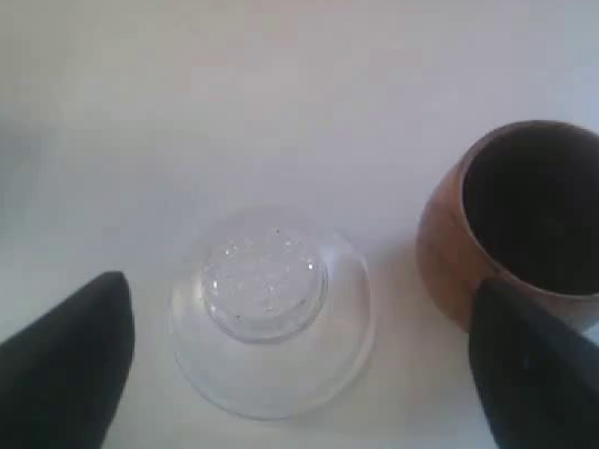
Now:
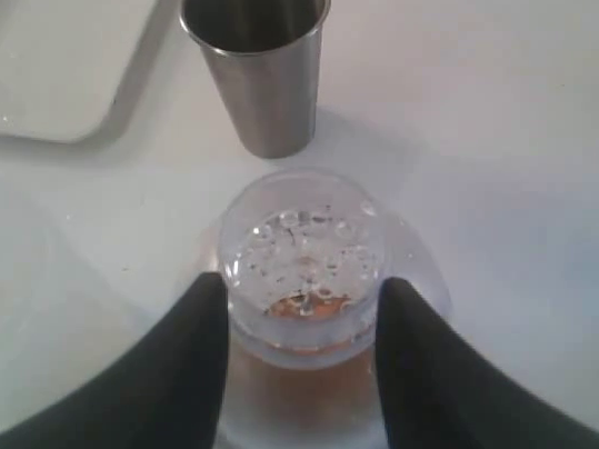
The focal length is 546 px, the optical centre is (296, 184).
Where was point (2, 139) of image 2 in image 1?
out of view
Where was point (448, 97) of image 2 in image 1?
[71, 58]
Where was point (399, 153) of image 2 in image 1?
[13, 154]
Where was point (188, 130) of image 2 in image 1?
out of view
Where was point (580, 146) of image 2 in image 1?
[242, 74]
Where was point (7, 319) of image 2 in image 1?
out of view
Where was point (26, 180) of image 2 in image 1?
out of view
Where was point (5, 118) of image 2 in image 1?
out of view
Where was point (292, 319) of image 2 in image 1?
moved
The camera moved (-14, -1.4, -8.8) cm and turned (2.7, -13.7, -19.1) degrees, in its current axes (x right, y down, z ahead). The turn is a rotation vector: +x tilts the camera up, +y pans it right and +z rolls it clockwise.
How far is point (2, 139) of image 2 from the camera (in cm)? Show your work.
In image 1: out of view, so can't triangulate
Depth ~ 43.7 cm
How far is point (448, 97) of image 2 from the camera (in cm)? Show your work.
In image 1: (71, 58)
Lens distortion: small
Corrected for the turn = (71, 58) rotated by (-2.7, 13.7, 19.1) degrees = (257, 49)
Shift in x = 257 - 448 = -191 px
Pixels from centre = 257 - 296 = -39 px
Depth = (focal length * move right - pixels from centre * move ahead) / shift = (546 * (-14) - (-39) * (-8.8)) / (-191) = (-7644 - 343.2) / (-191) = -7987.2 / (-191) = 41.8 cm
